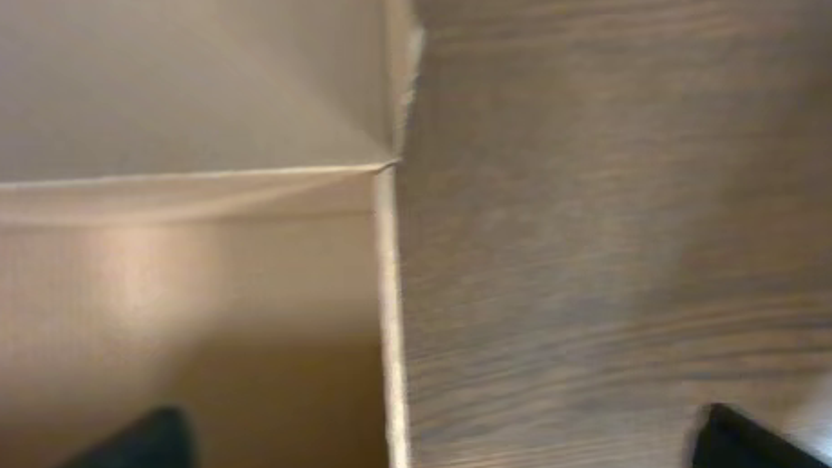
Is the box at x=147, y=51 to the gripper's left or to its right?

left

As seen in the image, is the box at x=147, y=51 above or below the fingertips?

above

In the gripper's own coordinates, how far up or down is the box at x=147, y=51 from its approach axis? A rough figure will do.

0.04 m up

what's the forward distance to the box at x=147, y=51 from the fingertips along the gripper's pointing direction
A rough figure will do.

0.11 m

